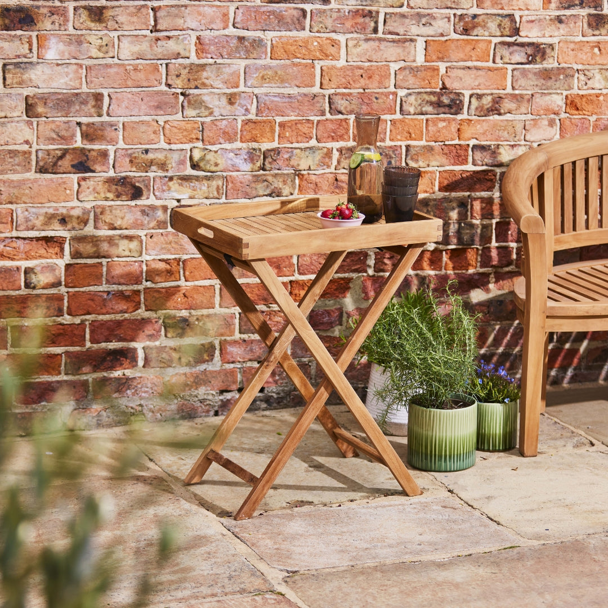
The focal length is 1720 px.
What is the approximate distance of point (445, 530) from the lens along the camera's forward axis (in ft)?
15.5

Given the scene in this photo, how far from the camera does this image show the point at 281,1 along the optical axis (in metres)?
5.92

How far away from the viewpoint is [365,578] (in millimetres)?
4203

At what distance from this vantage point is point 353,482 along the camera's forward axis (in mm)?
5336

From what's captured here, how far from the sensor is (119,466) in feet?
3.57

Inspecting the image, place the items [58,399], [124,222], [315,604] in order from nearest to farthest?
[58,399], [315,604], [124,222]

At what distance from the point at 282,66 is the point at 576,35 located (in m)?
1.26

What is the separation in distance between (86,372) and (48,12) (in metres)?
1.28

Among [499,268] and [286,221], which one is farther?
[499,268]

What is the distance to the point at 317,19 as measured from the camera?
6000 mm

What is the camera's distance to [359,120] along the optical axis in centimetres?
491

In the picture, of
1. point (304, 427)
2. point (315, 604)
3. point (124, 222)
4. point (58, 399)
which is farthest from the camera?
point (124, 222)

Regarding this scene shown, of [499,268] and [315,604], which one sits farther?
[499,268]

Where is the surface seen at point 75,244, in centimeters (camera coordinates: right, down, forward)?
(-78, -20, 584)

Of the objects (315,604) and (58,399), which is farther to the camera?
(315,604)

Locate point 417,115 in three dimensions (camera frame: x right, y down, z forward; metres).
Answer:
(0.42, -0.70, 6.36)

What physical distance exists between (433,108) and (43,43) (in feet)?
5.18

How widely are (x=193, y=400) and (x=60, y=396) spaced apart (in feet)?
15.5

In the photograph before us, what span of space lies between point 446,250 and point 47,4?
1.94 meters

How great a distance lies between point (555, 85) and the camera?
21.7 ft

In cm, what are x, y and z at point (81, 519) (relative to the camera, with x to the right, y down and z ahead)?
(-14, 13, 106)

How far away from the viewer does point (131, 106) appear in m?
5.77

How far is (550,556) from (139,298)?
213cm
